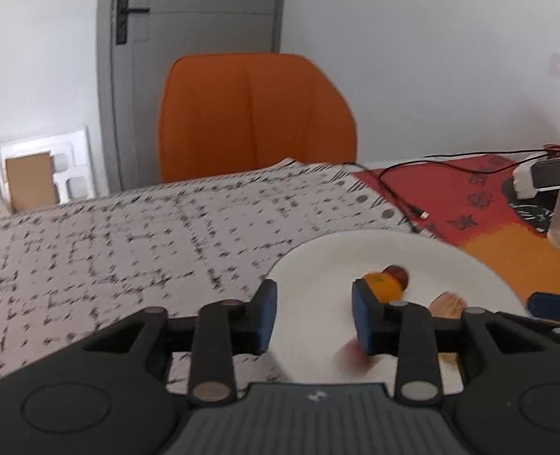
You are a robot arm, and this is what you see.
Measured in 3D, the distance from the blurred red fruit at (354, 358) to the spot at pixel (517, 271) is 24.7 cm.
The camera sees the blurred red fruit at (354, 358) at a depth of 23.8 cm.
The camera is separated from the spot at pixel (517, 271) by 34.2 cm.
